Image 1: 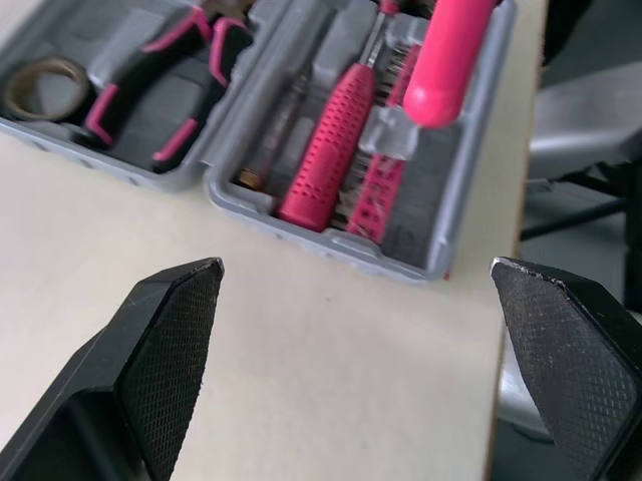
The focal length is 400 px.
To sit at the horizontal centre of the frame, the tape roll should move right.
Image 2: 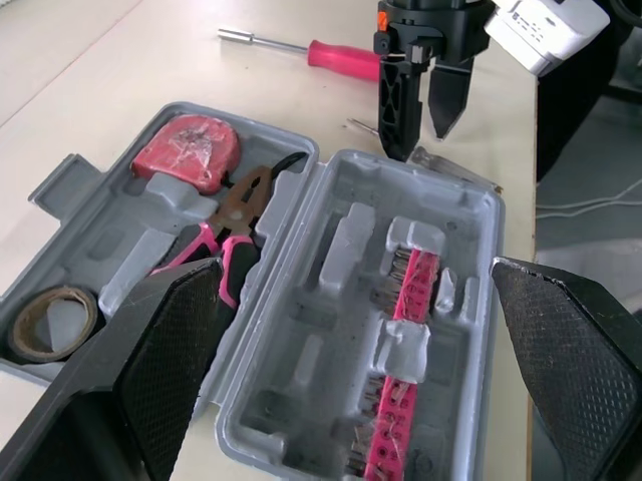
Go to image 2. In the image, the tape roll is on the left.
